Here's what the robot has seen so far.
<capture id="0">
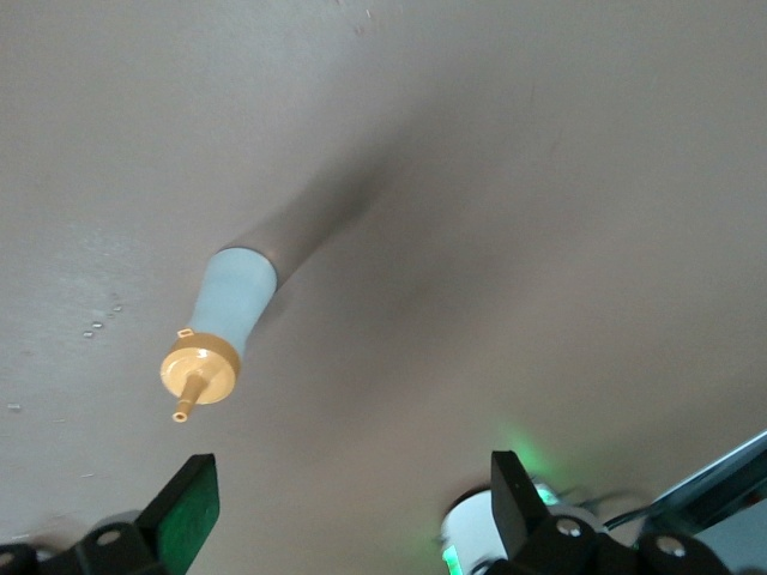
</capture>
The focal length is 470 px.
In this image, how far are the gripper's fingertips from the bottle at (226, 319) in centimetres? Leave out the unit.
24.1
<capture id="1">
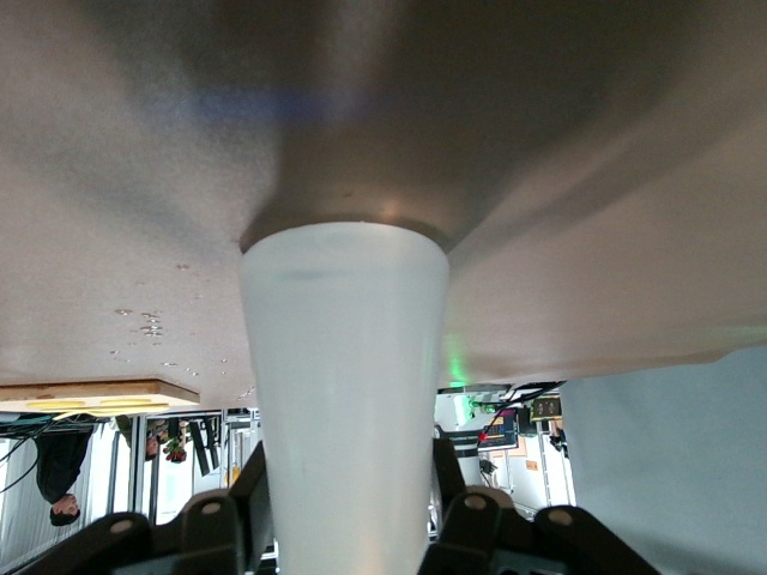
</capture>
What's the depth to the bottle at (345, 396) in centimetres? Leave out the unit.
12.2
